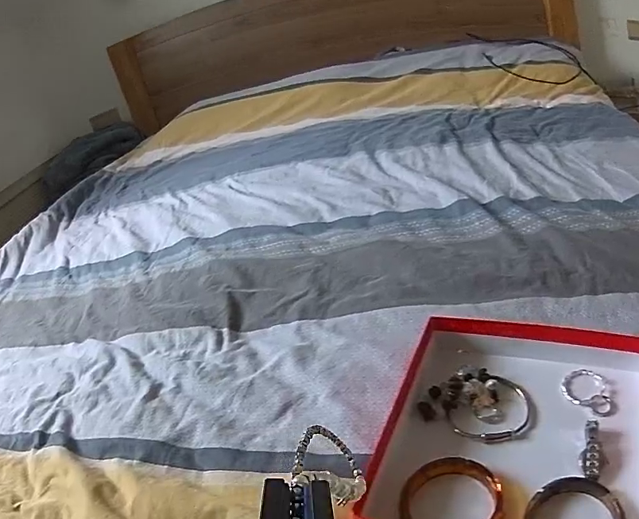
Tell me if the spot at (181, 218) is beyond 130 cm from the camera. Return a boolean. False
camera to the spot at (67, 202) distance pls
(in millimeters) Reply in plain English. The camera is separated from the spot at (67, 202) by 1351 mm.
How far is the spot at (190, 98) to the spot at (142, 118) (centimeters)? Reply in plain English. From the spot at (190, 98) to the spot at (142, 118) it is 25.3 cm.
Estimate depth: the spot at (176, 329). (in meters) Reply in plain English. From the lens, the spot at (176, 329) is about 0.581 m away.
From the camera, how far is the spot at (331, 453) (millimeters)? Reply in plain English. From the lens, the spot at (331, 453) is about 366 mm away.
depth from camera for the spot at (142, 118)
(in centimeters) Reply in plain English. The spot at (142, 118) is at a depth of 203.9 cm.
